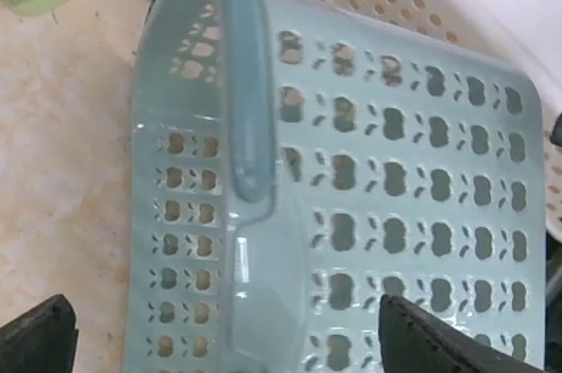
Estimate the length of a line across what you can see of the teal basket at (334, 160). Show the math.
Physical span ≈ 23.3 cm
Opposite edges: (132, 246), (542, 267)
Span in the image = √((542 - 132)² + (267 - 246)²) = 411 px
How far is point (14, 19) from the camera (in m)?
0.360
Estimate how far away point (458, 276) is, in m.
0.222
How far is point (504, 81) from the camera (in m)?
0.242
